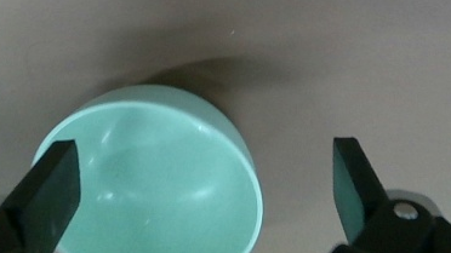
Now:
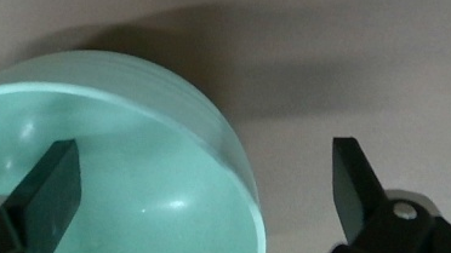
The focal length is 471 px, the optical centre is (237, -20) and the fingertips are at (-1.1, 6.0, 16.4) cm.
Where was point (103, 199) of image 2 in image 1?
[146, 194]
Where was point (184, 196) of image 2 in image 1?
[207, 186]
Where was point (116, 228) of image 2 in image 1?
[154, 216]
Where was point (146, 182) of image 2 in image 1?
[177, 179]
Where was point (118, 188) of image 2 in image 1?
[158, 184]
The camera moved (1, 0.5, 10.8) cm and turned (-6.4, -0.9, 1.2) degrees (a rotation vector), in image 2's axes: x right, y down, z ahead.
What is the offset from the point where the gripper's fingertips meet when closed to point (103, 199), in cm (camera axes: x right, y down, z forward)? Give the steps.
In image 1: (146, 194)
Lens distortion: small
Corrected for the turn = (146, 194) rotated by (6.4, 0.9, -1.2) degrees = (161, 135)
Shift in y = 135 - 199 = -64 px
Pixels from centre = 135 - (-20) = 155 px
Depth = (focal length · move down - pixels from centre · move ahead) / shift = (471 · 0.5 - 155 · 10.8) / (-64) = (235.5 - 1674) / (-64) = -1438.5 / (-64) = 22.5 cm
Right of the camera = (x - centre x) · depth / focal length = (103 - 237) · 22.5 / 471 = -6.4 cm
Down from the camera = (y - centre y) · depth / focal length = (199 - (-20)) · 22.5 / 471 = 10.5 cm
Offset = (right, down, depth) - fingertips = (-6.4, 10.5, 22.5) - (-1.1, 6.0, 16.4) = (-5.3, 4.5, 6.1) cm
Would the fingertips close on that exact spot? no
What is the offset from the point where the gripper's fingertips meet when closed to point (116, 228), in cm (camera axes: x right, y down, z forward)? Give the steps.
In image 1: (154, 216)
Lens distortion: small
Corrected for the turn = (154, 216) rotated by (6.4, 0.9, -1.2) degrees = (170, 154)
Shift in y = 154 - 228 = -74 px
Pixels from centre = 154 - (-20) = 174 px
Depth = (focal length · move down - pixels from centre · move ahead) / shift = (471 · 0.5 - 174 · 10.8) / (-74) = (235.5 - 1879.2) / (-74) = -1643.7 / (-74) = 22.2 cm
Right of the camera = (x - centre x) · depth / focal length = (116 - 237) · 22.2 / 471 = -5.7 cm
Down from the camera = (y - centre y) · depth / focal length = (228 - (-20)) · 22.2 / 471 = 11.7 cm
Offset = (right, down, depth) - fingertips = (-5.7, 11.7, 22.2) - (-1.1, 6.0, 16.4) = (-4.6, 5.7, 5.8) cm
Would the fingertips close on that exact spot? no
